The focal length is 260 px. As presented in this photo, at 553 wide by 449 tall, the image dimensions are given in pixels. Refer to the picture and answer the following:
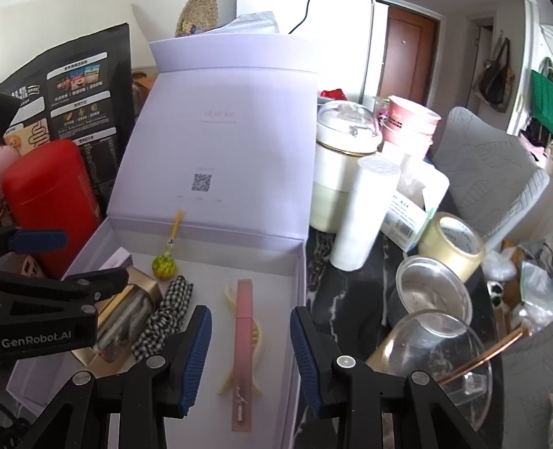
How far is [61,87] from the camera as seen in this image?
194 mm

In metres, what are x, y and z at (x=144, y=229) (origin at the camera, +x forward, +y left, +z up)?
(0.250, 0.142, -0.004)

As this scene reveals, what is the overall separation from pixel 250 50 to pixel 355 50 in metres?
0.609

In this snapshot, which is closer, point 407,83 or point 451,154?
point 451,154

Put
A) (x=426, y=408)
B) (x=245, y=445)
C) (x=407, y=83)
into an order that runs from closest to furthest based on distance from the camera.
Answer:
(x=426, y=408)
(x=245, y=445)
(x=407, y=83)

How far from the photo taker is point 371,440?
1.67 inches

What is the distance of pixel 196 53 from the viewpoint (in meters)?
0.273

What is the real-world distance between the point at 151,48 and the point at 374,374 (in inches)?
15.68

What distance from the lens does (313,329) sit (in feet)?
0.318

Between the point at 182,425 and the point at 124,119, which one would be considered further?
the point at 124,119

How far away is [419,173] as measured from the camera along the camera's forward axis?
30.0 cm

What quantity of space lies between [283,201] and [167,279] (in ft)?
0.478

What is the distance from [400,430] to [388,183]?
0.675 ft

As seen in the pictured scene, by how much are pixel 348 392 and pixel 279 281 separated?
204mm

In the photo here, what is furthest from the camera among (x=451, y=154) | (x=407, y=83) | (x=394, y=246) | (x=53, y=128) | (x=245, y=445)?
(x=407, y=83)

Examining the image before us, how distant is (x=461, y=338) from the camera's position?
12.1cm

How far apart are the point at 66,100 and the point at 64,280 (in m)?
0.260

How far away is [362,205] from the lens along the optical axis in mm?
240

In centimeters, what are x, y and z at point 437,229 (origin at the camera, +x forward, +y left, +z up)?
(30.1, -22.1, -0.2)

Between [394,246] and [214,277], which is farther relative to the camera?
[394,246]

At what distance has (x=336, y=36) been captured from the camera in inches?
25.51

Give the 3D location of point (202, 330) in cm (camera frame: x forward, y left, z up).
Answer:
(9.5, 3.0, -4.3)

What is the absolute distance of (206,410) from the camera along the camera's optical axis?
0.158 metres
